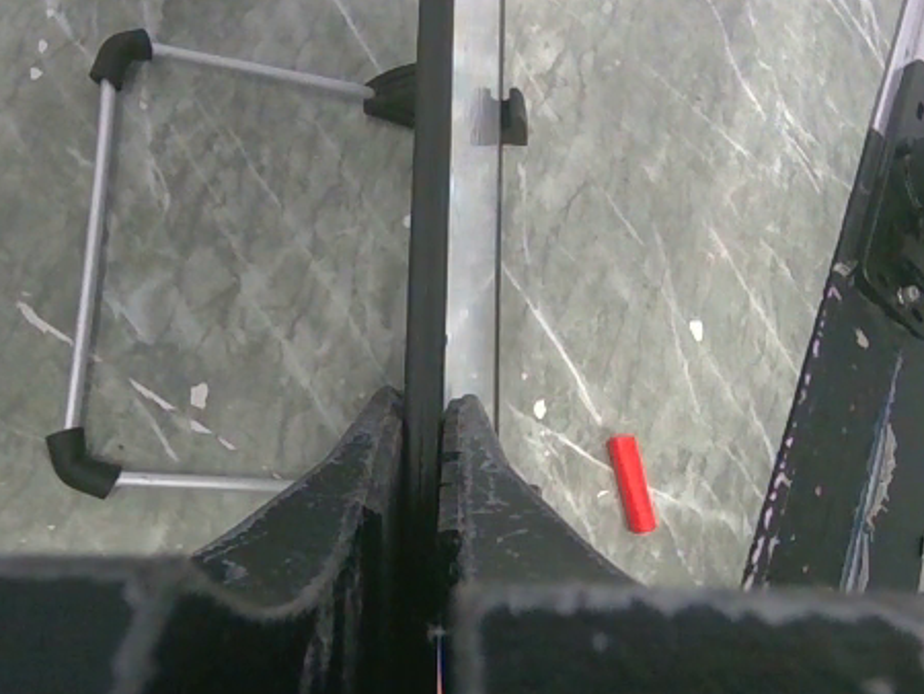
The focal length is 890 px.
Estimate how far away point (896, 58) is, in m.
0.597
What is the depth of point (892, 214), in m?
0.532
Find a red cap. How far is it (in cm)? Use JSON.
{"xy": [625, 450], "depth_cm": 38.2}
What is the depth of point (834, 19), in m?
0.570
